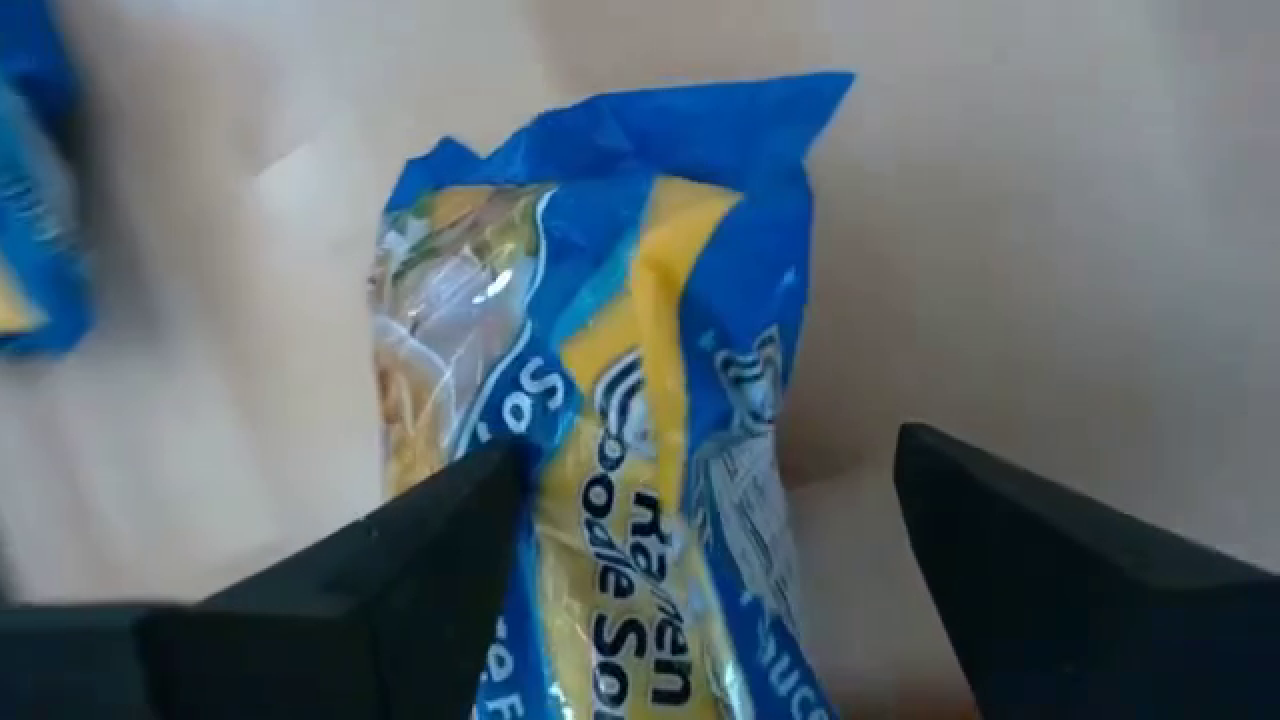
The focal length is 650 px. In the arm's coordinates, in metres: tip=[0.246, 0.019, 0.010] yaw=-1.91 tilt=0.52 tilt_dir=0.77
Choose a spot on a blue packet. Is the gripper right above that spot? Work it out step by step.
Blue packet: at (603, 403)
Going straight down, the gripper lands at: (699, 471)
Offset right in the picture ~ -0.006 m
Offset up in the picture ~ 0.016 m
Picture right, in the arm's axes = (cos(yaw), sin(yaw)) = (cos(-1.91), sin(-1.91)) = (-0.333, -0.943)
Picture up, in the arm's axes = (-sin(yaw), cos(yaw)) = (0.943, -0.333)
Move = offset right * picture right + offset up * picture up = -0.006 * (-0.333, -0.943) + 0.016 * (0.943, -0.333) = (0.017, 0.000) m
Target = tip + move = (0.246, 0.019) + (0.017, 0.000) = (0.263, 0.019) m
Length of the move = sqrt(0.017**2 + 0.000**2) = 0.017 m
Lined up (within 0.02 m)? 0.017 < 0.02, so yes
